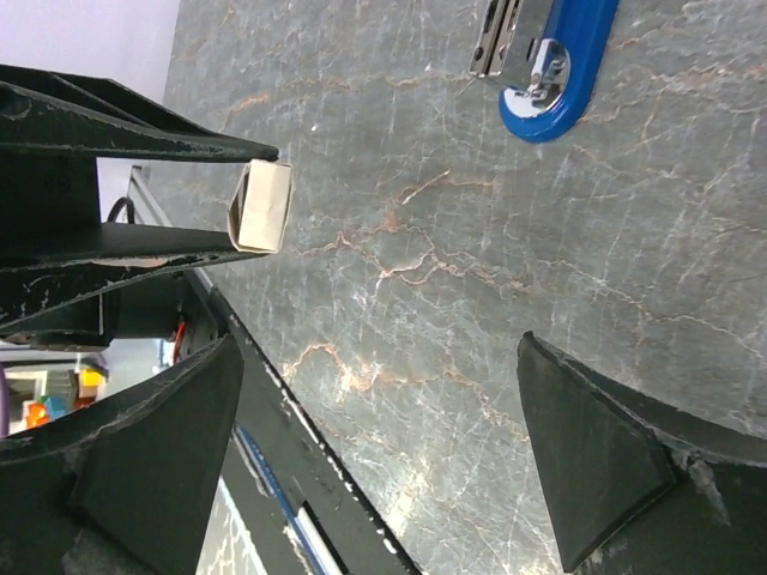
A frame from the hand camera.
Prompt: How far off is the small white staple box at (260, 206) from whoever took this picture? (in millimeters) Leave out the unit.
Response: 172

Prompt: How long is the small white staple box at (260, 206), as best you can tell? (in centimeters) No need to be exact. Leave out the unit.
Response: 3

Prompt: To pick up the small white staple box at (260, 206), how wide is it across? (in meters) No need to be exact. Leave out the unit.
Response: 0.02

